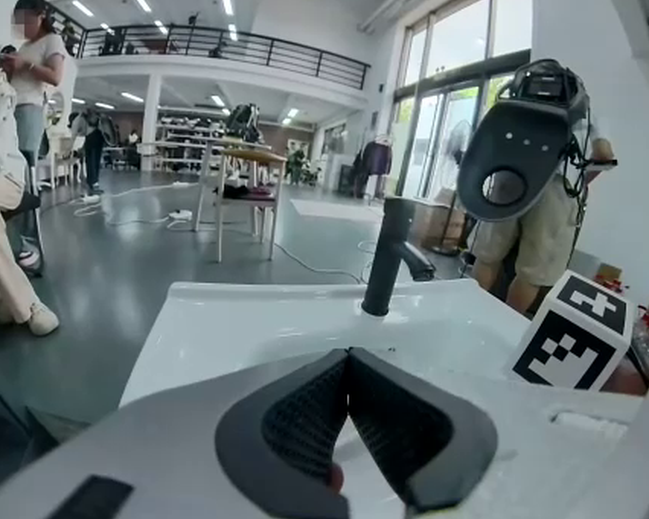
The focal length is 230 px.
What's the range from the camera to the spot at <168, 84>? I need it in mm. 4102mm
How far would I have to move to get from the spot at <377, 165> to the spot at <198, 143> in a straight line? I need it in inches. 161.0in
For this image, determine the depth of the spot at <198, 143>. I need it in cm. 469.5cm
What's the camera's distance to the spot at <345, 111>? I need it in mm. 5118mm
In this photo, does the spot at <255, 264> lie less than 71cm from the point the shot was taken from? no
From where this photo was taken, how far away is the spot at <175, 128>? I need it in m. 4.219m
